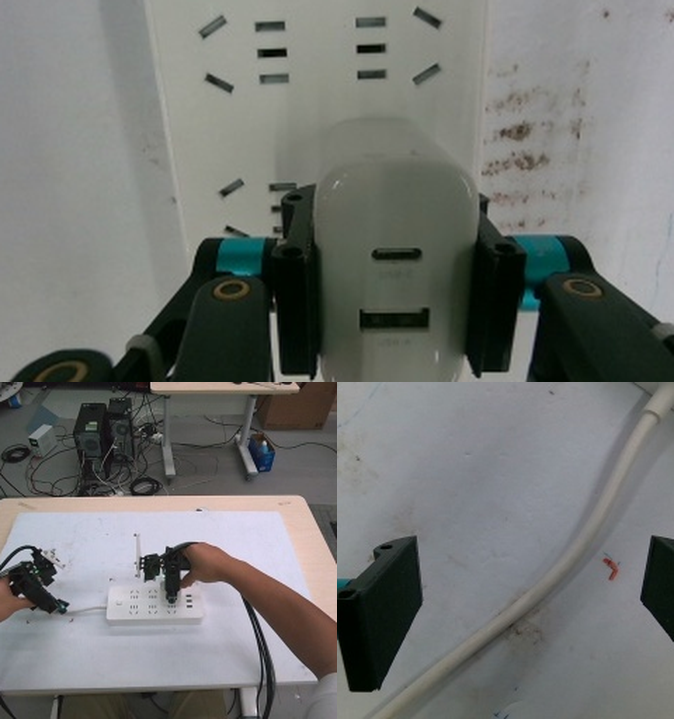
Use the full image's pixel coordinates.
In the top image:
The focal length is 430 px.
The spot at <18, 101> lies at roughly 13.9 cm from the camera.
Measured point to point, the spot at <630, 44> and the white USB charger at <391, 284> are 12.0 cm apart.
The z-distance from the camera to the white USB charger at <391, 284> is 8.3 cm.
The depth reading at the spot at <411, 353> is 8.7 cm.
